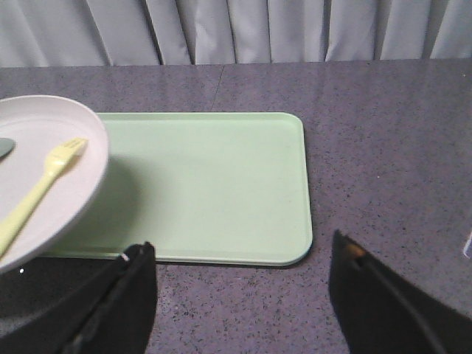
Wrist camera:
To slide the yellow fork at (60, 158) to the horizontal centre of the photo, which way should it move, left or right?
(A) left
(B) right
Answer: (B) right
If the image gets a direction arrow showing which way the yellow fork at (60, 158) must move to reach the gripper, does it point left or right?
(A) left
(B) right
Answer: (B) right
